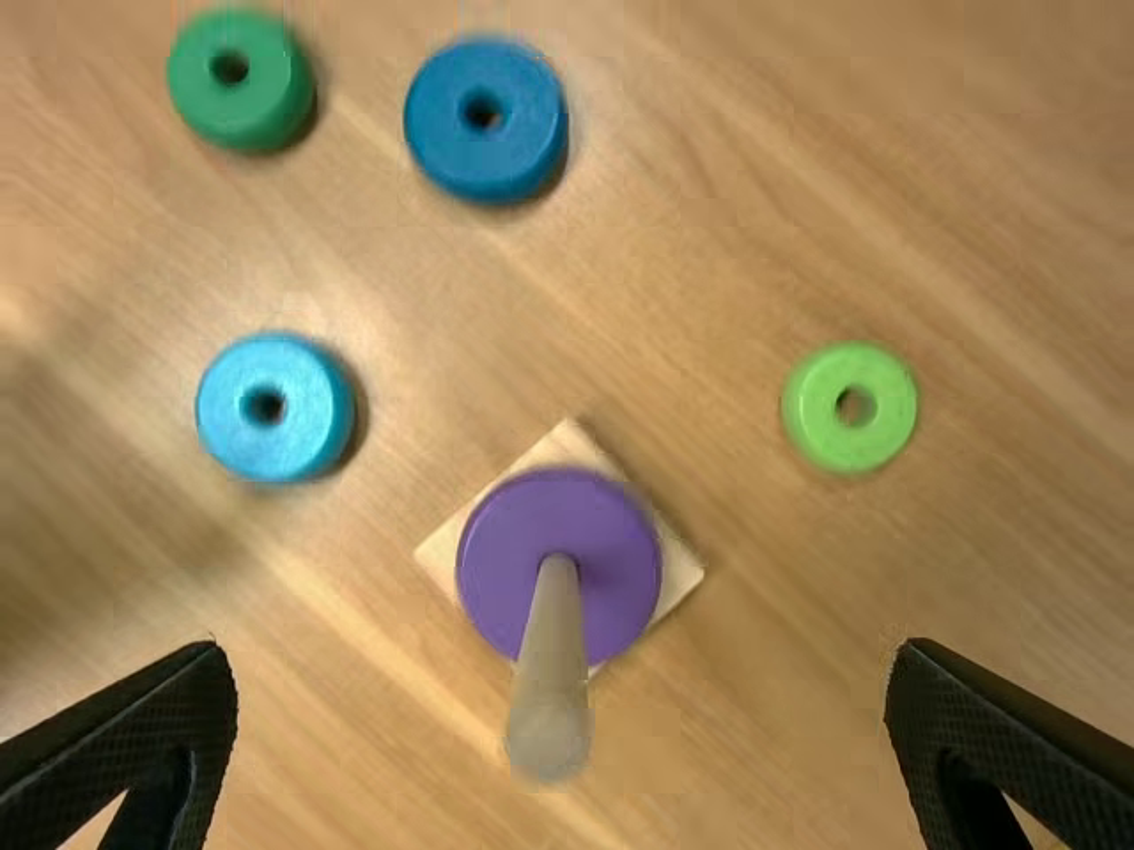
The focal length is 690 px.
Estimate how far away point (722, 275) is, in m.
0.292
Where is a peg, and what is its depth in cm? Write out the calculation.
Location: (551, 647)
Endpoints: (514, 670), (587, 670)
Apparent span = 587 − 514 = 73 px
Actual span ≈ 1.5 cm
Depth = focal length × actual span ÷ apparent span = 690 × 1.5 ÷ 73 = 14.2 cm
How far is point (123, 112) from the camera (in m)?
0.295
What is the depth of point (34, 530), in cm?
29.3
